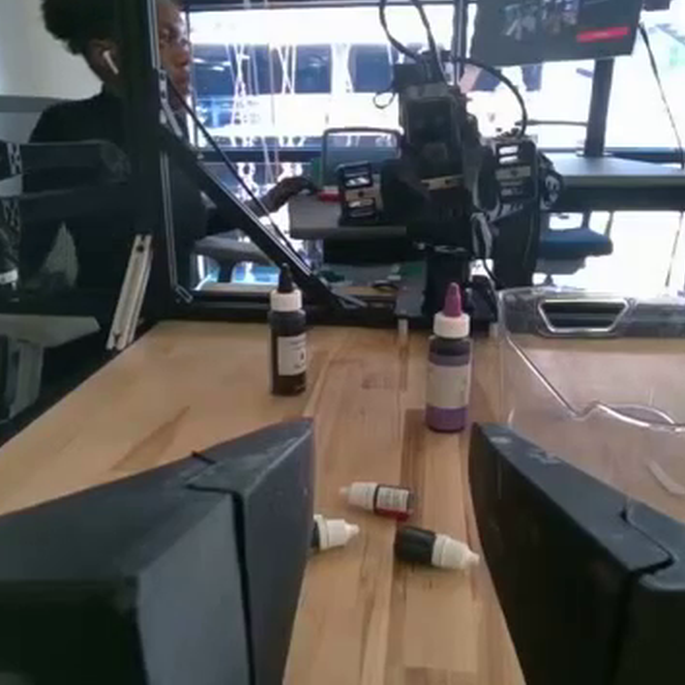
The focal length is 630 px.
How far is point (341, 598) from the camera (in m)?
0.345
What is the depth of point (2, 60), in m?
3.230
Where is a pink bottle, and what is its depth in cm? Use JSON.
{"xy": [447, 378], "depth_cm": 50.5}
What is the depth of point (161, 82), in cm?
73.1
